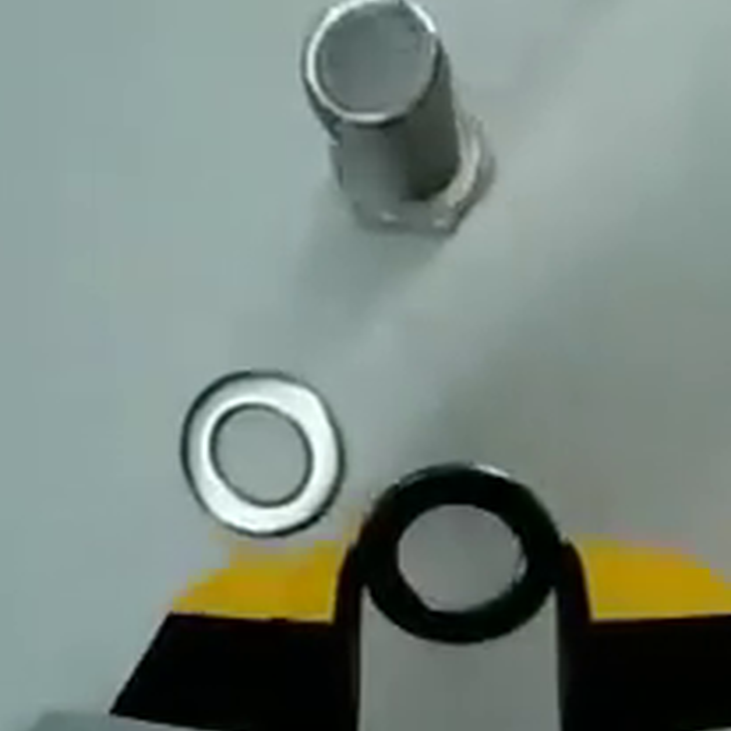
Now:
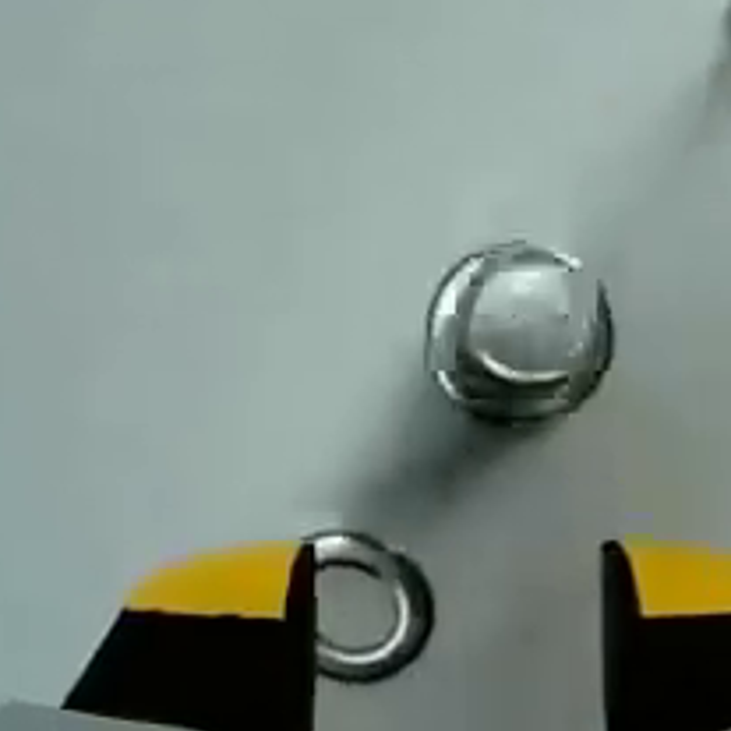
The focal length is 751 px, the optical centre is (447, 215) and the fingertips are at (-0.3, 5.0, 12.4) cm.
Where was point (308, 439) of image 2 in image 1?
[234, 307]
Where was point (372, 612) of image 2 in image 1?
[281, 462]
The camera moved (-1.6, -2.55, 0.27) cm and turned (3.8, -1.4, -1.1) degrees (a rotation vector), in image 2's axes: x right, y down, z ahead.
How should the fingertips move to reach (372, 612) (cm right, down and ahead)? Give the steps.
Same point in image 1: (281, 462)
Lens distortion: too large to triangulate
Depth ≈ 14.7 cm
Right of the camera ≈ -1.6 cm
Down from the camera ≈ 8.7 cm
From the fingertips = (right, down, depth) − fingertips = (-1.6, 8.7, 14.7) − (-0.3, 5.0, 12.4) = (-1.3, 3.7, 2.3) cm
Between the fingers? no
